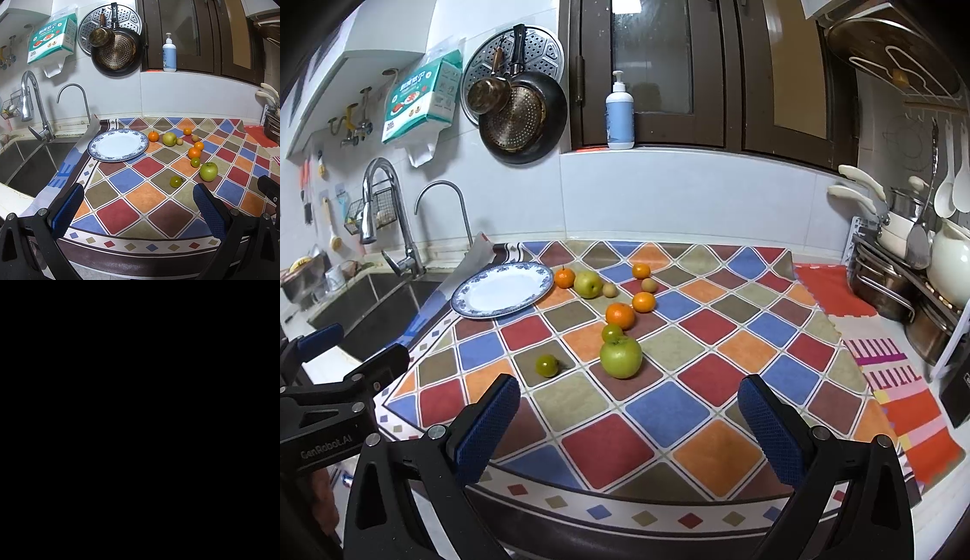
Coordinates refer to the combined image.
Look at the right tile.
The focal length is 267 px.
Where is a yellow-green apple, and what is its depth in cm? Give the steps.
Location: (588, 284)
Edge pixels: (573, 281), (603, 288)
Size in pixels = √((603 − 573)² + (288 − 281)²) = 31 px
Physical size ≈ 5.2 cm
Distance = focal length × physical size ÷ size in pixels = 267 × 5.2 ÷ 31 = 44.8 cm
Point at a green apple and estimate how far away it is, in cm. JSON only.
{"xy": [620, 356], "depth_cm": 29.2}
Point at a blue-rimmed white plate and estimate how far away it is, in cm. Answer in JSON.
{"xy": [503, 288], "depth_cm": 50.0}
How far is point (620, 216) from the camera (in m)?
0.585
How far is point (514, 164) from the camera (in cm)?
53.9
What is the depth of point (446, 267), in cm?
64.6
